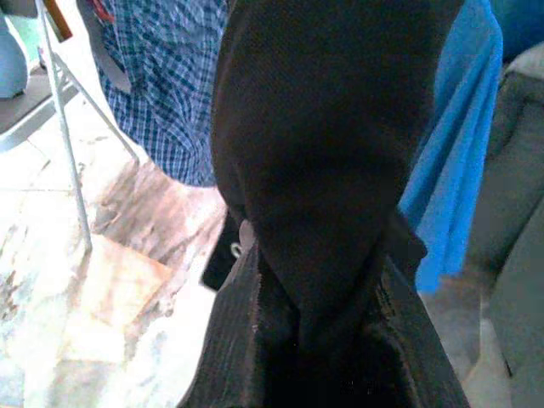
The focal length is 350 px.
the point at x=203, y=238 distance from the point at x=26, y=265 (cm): 52.4
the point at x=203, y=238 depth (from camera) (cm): 97.8
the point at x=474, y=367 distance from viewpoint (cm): 69.0
